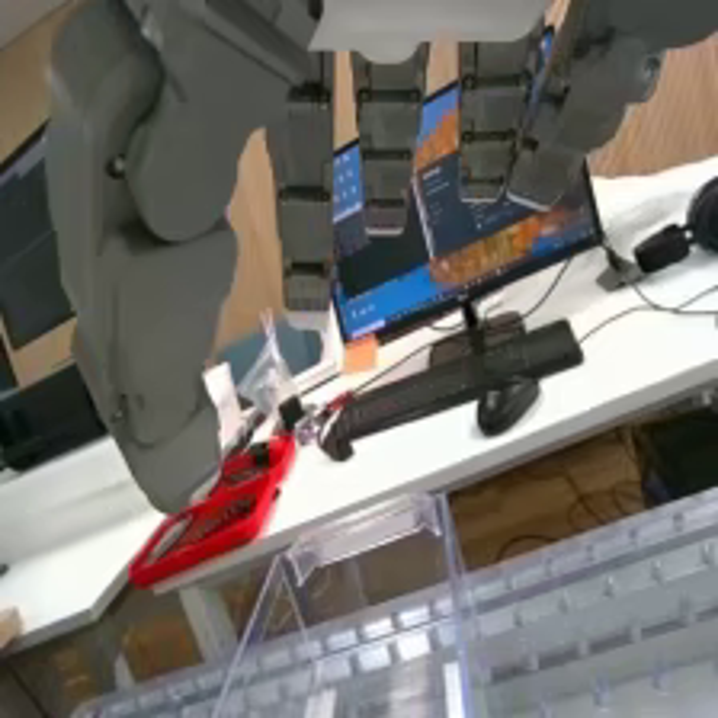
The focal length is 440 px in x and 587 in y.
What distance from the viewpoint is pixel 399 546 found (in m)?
0.268

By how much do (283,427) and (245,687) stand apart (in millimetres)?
795

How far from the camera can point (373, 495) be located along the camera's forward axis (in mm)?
585

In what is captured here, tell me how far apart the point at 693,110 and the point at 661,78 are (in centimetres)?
20.1

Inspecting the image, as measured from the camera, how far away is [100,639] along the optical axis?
0.654m

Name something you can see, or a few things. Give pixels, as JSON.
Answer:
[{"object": "clear container", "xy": [363, 530]}]

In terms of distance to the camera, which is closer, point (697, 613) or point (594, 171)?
point (697, 613)

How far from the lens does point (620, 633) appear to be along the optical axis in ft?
0.715

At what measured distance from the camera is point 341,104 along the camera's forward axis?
8.319 feet

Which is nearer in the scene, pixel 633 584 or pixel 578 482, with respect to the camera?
pixel 633 584

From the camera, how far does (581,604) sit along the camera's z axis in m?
0.234

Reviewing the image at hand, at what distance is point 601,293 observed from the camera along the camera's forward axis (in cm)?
89.9

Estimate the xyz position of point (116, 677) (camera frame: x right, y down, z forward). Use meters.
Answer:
(-0.369, 0.362, 0.652)

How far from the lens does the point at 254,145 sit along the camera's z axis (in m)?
2.616

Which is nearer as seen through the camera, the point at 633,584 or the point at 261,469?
the point at 633,584

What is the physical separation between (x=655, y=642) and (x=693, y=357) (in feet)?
1.426

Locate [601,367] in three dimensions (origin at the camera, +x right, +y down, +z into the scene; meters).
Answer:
(0.337, 0.010, 0.620)

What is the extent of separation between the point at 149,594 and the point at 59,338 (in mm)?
2607
